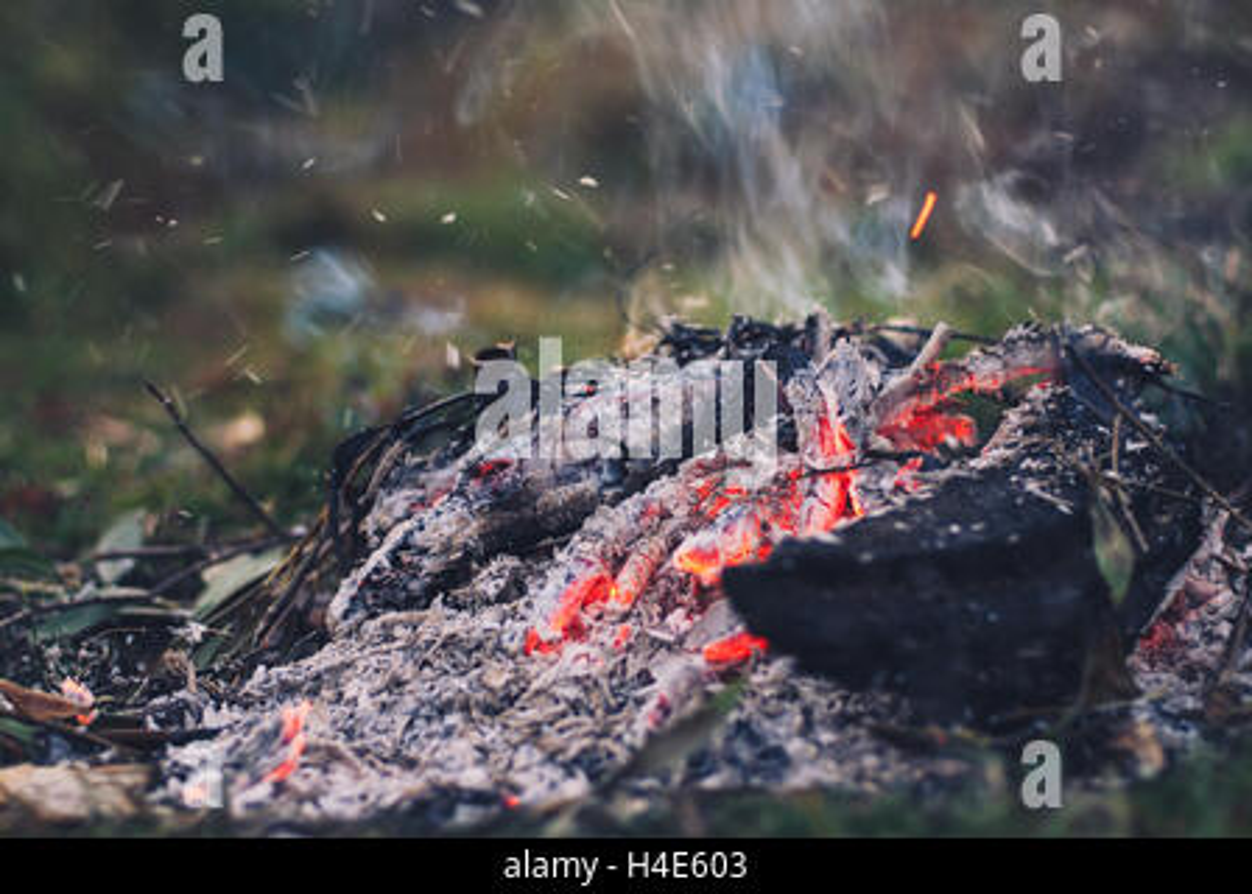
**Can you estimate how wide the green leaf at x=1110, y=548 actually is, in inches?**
0.7 in

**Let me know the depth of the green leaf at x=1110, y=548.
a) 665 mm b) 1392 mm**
a

